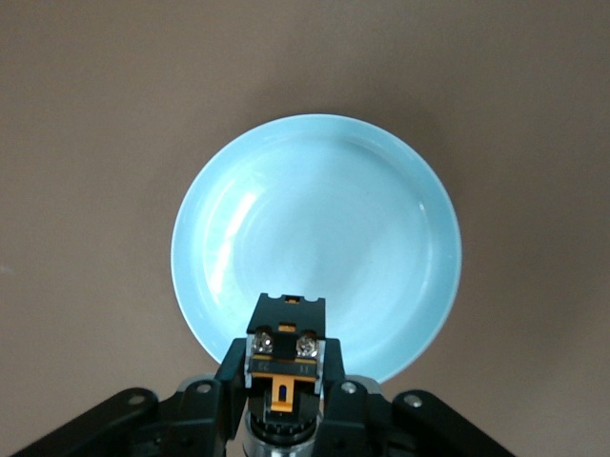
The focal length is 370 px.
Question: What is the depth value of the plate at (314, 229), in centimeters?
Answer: 24.5 centimeters

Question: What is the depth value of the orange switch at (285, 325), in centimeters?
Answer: 14.0 centimeters

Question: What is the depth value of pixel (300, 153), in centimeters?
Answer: 23.8 centimeters

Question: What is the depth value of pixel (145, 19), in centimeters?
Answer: 23.0 centimeters

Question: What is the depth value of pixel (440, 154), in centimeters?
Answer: 24.8 centimeters

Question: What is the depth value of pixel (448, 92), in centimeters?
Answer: 24.2 centimeters

